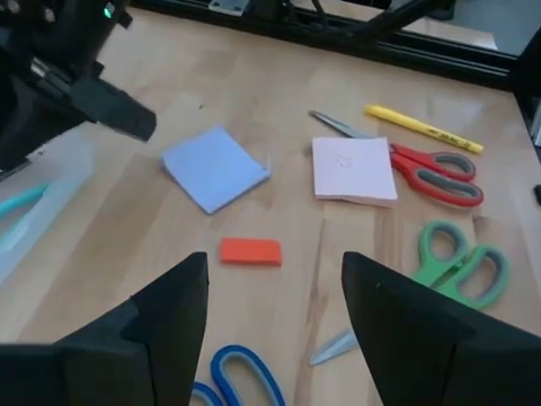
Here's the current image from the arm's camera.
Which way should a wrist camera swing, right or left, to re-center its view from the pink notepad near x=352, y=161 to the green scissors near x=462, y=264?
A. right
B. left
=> A
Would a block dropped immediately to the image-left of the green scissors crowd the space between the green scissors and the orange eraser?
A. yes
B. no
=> A
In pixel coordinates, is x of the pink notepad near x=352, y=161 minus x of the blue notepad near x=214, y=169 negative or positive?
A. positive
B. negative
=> A
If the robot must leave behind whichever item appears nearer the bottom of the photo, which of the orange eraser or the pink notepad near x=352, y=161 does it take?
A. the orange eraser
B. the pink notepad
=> B
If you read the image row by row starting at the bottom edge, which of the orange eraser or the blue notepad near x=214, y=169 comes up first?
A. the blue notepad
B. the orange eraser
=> B
